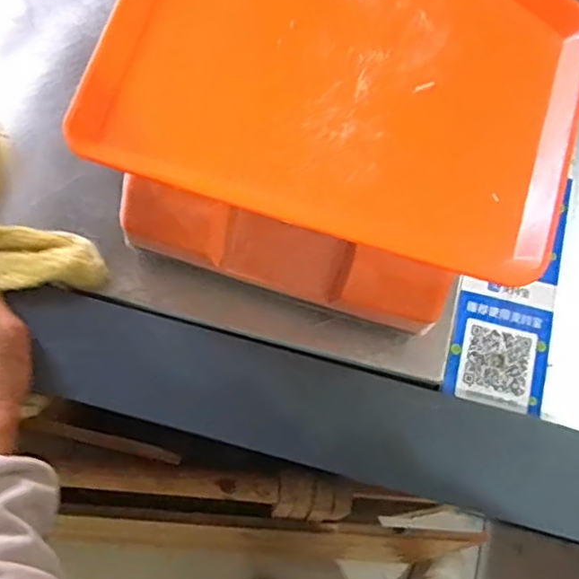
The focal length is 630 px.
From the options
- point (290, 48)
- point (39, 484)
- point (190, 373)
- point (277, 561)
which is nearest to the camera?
point (39, 484)

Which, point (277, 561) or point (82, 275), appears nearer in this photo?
point (82, 275)

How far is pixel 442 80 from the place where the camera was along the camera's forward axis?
41.0cm

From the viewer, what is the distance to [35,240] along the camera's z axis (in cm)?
46.7

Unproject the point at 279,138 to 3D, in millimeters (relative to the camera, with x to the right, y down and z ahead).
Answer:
(-6, -95, 394)

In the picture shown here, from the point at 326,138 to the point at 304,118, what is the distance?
0.066 ft

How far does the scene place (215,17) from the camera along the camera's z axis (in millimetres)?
410

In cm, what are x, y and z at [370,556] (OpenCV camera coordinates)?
(14.6, 48.4, 114.0)

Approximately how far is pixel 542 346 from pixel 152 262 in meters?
0.320

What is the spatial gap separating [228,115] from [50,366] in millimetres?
228

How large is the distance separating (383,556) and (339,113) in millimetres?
949

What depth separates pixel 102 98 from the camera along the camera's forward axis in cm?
38.2

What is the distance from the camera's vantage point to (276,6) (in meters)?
0.417

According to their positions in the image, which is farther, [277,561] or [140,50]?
[277,561]

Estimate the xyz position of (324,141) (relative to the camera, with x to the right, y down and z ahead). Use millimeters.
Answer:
(22, -93, 395)

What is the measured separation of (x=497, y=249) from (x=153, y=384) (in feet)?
0.842

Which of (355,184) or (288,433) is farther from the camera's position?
(288,433)

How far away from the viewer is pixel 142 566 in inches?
43.58

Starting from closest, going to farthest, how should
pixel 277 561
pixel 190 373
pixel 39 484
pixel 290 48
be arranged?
pixel 39 484
pixel 290 48
pixel 190 373
pixel 277 561

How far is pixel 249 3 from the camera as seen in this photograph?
41.4 cm

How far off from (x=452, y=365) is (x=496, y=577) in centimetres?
80.1

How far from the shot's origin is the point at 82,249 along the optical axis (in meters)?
0.473

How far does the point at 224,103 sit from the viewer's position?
0.399 metres
